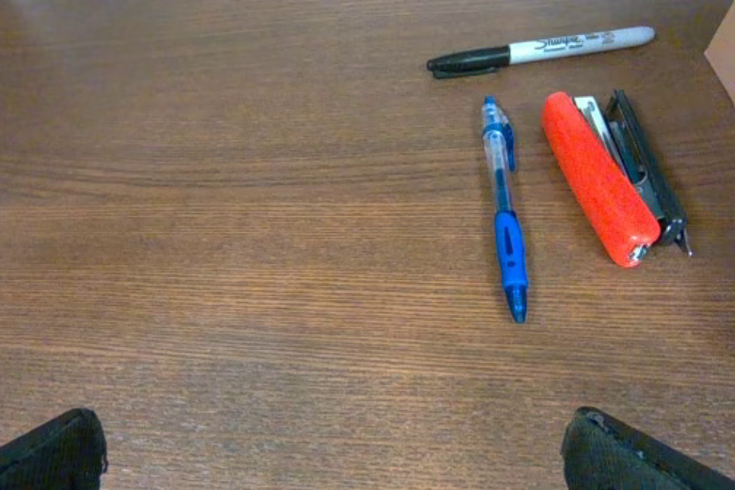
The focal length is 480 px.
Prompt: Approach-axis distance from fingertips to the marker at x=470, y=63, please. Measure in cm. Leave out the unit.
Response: 25.2

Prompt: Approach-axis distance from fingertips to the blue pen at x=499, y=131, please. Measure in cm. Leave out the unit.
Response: 19.5

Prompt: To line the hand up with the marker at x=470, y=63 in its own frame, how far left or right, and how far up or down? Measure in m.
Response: right 0.082 / up 0.055

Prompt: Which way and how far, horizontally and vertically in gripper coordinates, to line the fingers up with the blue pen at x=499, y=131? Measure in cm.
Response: right 8.8 / up 2.3

